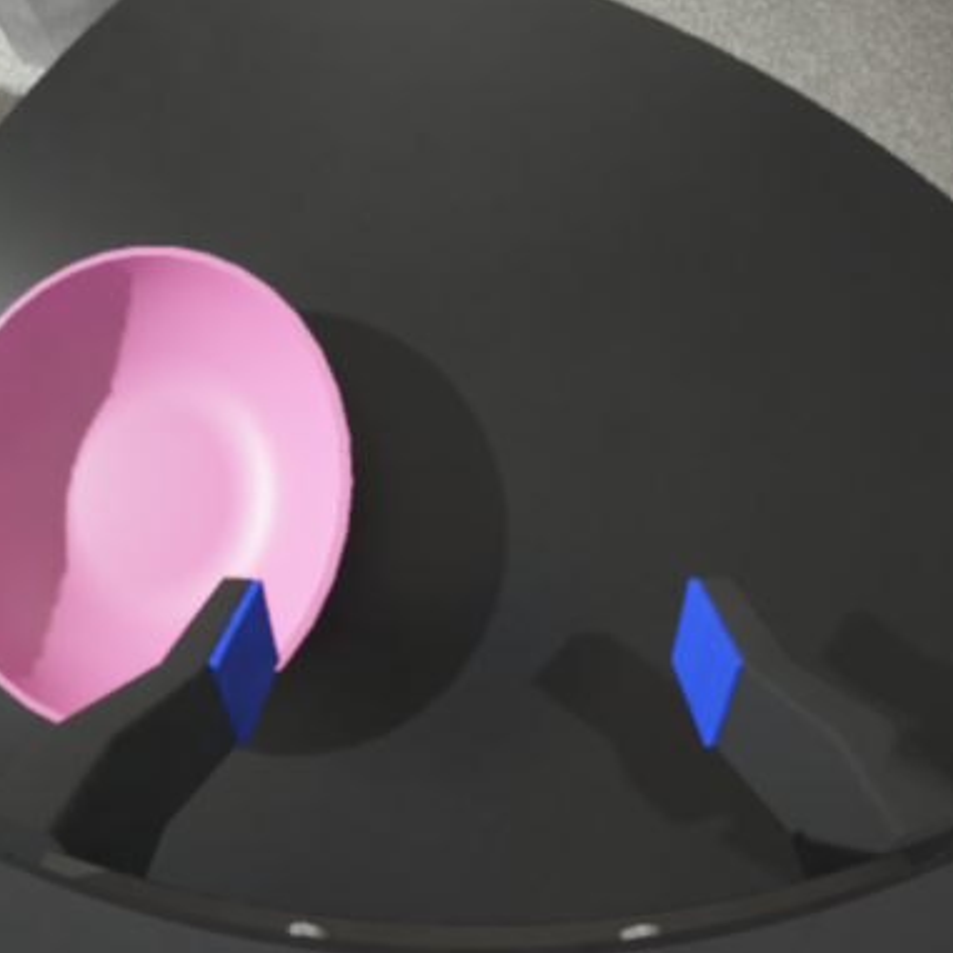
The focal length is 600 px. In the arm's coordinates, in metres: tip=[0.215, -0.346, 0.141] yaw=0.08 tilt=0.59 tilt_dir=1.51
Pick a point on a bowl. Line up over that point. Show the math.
Bowl: pixel (133, 471)
Where the gripper would land: (455, 609)
Error right in the picture ≈ -0.112 m
Error up in the picture ≈ 0.042 m
Picture right, in the arm's axes = (cos(yaw), sin(yaw)) = (cos(0.08), sin(0.08)) = (0.997, 0.080)
Picture up, in the arm's axes = (-sin(yaw), cos(yaw)) = (-0.080, 0.997)
Move = error right × picture right + error up × picture up = -0.112 × (0.997, 0.080) + 0.042 × (-0.080, 0.997) = (-0.115, 0.033) m
Target = tip + move = (0.215, -0.346) + (-0.115, 0.033) = (0.100, -0.313) m
Length of the move = √((-0.115)² + 0.033²) = 0.120 m
Already lined up (within 0.02 m)? 0.120 ≥ 0.02, so no
